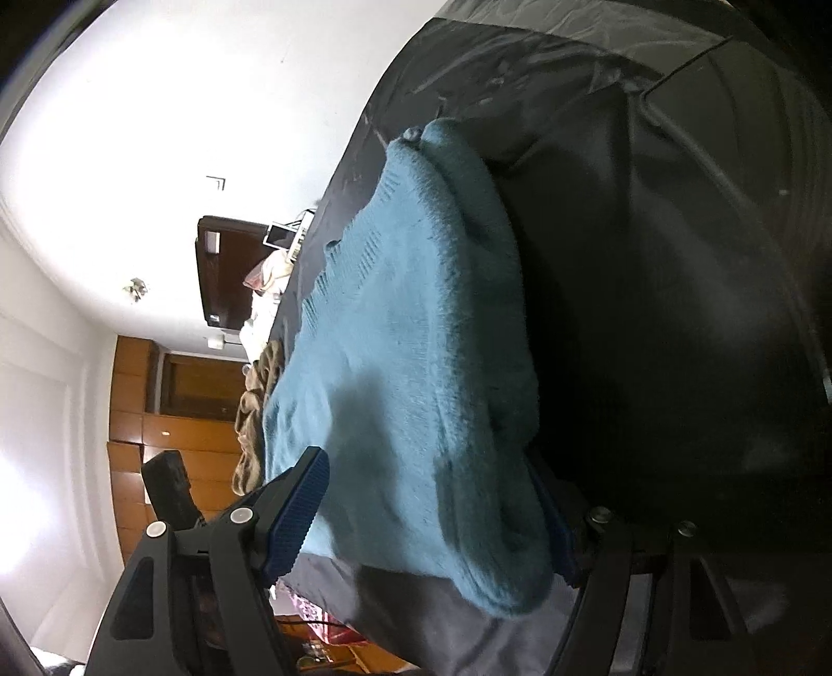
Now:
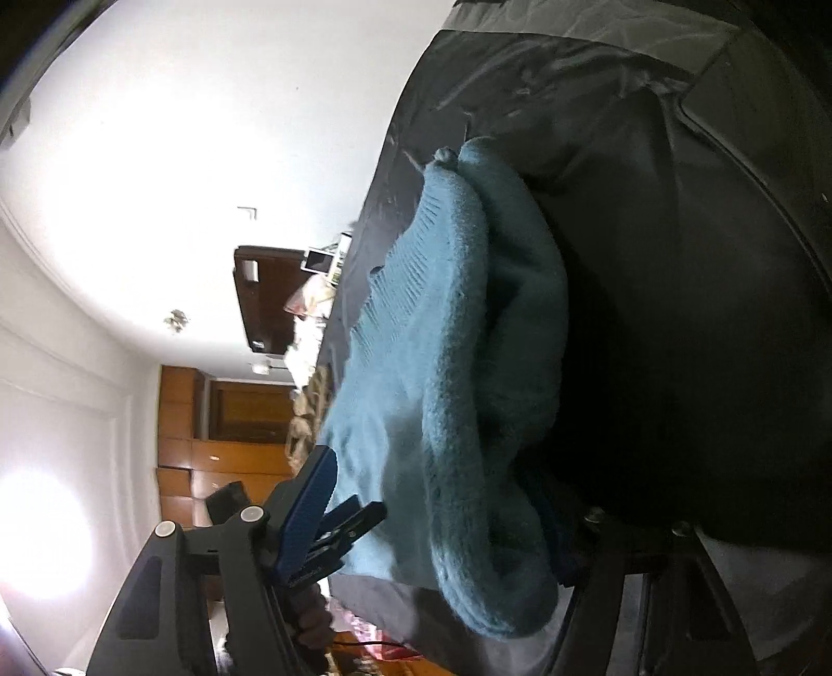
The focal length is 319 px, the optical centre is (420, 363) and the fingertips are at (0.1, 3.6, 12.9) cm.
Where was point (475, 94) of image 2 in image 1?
[452, 81]
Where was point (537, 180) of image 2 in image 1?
[496, 164]
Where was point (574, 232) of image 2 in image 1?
[524, 213]
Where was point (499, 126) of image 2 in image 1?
[469, 112]
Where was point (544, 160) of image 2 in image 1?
[505, 146]
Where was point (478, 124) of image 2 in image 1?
[449, 109]
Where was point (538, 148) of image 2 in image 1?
[502, 134]
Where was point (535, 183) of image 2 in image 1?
[494, 167]
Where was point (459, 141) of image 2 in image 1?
[427, 122]
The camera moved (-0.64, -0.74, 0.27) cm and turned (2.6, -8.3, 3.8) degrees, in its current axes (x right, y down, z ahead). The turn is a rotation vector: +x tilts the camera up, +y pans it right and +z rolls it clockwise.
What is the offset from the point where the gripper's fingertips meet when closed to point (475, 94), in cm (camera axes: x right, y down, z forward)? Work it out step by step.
Same point in image 1: (452, 81)
Lens distortion: too large to triangulate
Estimated depth ~ 18.1 cm
Right of the camera ~ 4.3 cm
Down from the camera ~ -21.2 cm
Offset = (right, down, depth) - fingertips = (4.3, -21.2, 18.1) - (0.1, 3.6, 12.9) = (4.2, -24.8, 5.2) cm
Is that point where the fingertips would close? no
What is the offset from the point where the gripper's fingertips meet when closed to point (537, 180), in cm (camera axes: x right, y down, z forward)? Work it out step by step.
Same point in image 1: (496, 164)
Lens distortion: too large to triangulate
Estimated depth ~ 12.7 cm
Right of the camera ~ 5.6 cm
Down from the camera ~ -8.8 cm
Offset = (right, down, depth) - fingertips = (5.6, -8.8, 12.7) - (0.1, 3.6, 12.9) = (5.5, -12.4, -0.2) cm
Is that point where the fingertips would close? no
